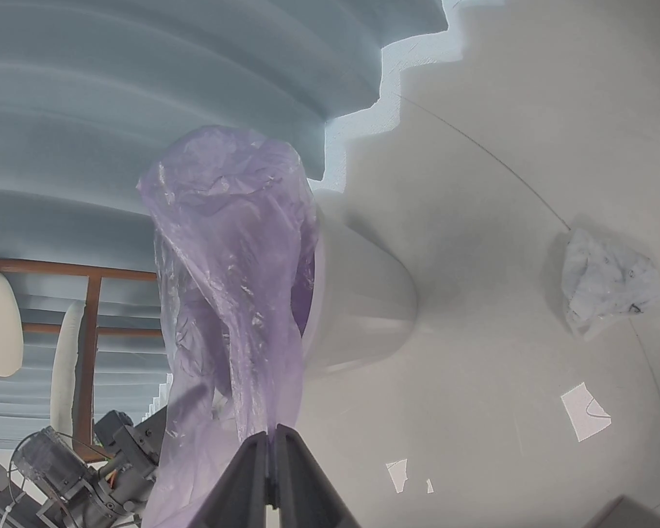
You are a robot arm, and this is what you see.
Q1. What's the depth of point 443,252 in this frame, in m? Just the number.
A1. 0.351

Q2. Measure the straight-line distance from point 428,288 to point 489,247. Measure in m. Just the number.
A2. 0.099

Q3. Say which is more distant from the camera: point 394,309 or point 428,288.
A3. point 428,288

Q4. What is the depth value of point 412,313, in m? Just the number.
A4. 0.339

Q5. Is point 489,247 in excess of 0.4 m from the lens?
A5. nope

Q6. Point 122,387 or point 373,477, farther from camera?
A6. point 122,387

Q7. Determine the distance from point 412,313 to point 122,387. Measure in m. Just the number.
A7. 1.237

